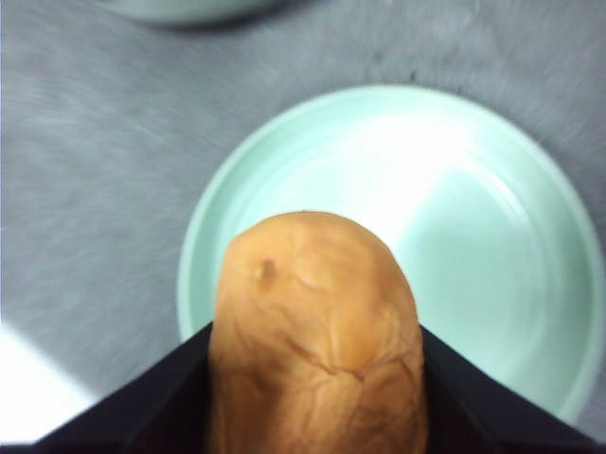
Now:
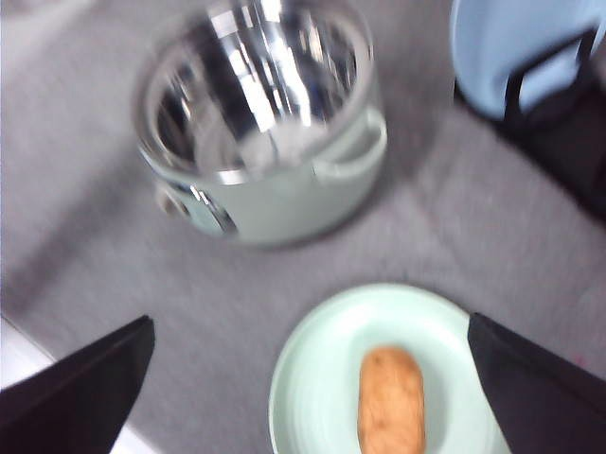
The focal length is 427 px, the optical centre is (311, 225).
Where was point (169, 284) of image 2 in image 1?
[29, 91]
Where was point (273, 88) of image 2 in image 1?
out of view
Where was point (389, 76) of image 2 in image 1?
out of view
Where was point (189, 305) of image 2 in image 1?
[61, 123]
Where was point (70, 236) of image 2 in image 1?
out of view
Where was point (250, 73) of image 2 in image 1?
out of view
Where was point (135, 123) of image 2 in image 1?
out of view
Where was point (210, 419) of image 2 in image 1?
[98, 294]
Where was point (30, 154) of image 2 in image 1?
out of view
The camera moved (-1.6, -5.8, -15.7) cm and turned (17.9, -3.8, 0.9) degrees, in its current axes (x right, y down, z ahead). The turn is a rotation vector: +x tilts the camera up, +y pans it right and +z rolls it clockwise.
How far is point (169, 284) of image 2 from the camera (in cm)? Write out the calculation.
Same point in image 1: (29, 91)
Lens distortion: small
With the camera's turn undone = (29, 91) rotated by (-17.9, 3.8, -0.9) degrees = (78, 235)
Shift in x = 78 - 169 = -91 px
Pixels from centre = 78 - 311 = -233 px
Depth = (focal length · move right - pixels from centre · move ahead) / shift = (427 · (-1.6) - (-233) · (-15.7)) / (-91) = (-683.2 - 3658.1) / (-91) = -4341.3 / (-91) = 47.7 cm
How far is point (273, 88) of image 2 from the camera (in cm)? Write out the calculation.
Same point in image 1: out of view, so can't triangulate
Depth by eye ≈ 51.1 cm
